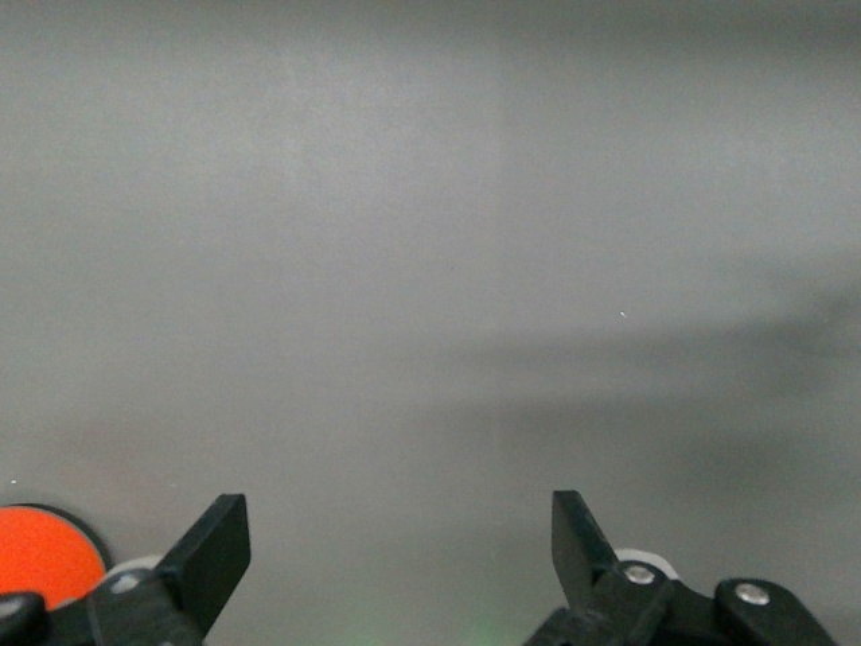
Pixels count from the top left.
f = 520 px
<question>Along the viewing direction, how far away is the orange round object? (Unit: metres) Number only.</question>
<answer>0.597</answer>
